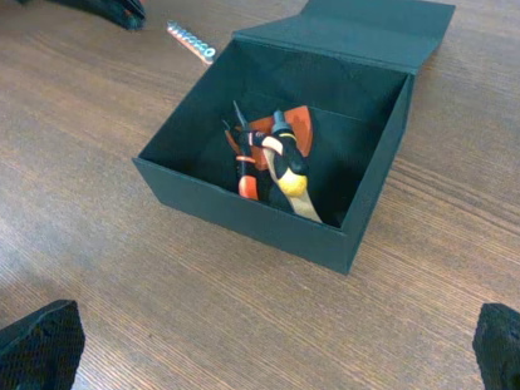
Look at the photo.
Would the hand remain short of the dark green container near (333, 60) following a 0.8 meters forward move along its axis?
No.

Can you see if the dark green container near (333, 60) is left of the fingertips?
No.

